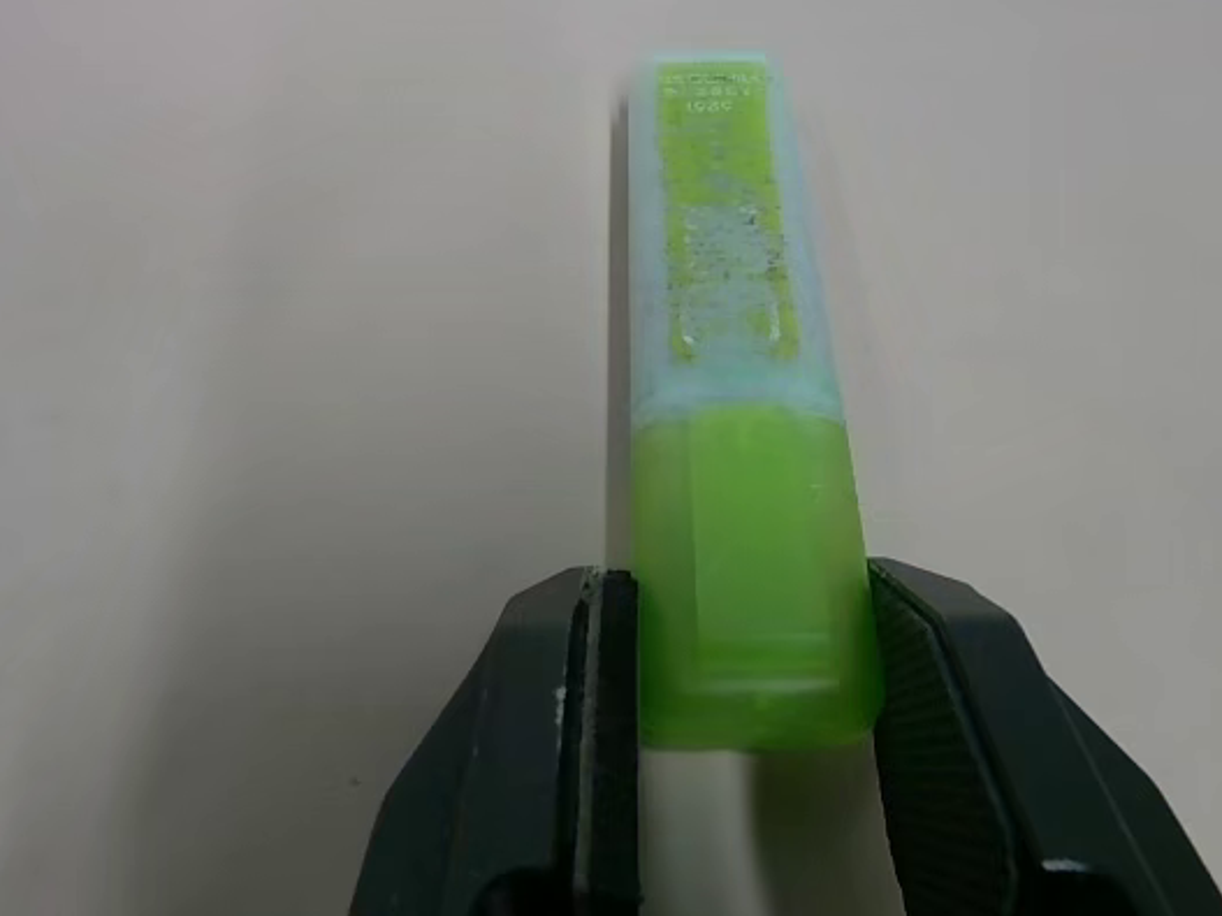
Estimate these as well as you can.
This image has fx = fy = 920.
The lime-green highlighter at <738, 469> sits 3.6 inches from the camera.
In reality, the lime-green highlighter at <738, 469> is 0.9 inches wide.
